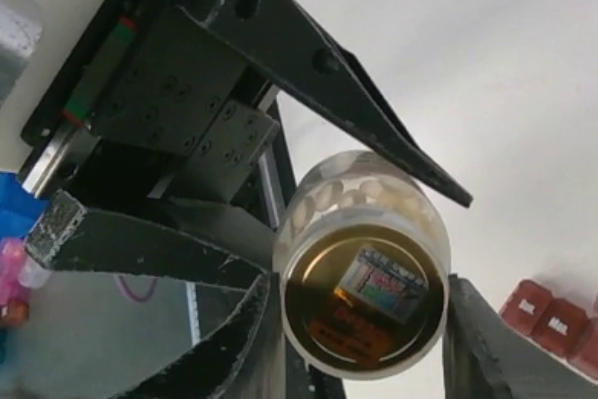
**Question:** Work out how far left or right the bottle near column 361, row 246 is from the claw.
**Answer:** 0.002 meters left

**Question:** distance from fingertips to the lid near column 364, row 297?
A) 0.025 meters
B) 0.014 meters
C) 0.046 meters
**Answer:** B

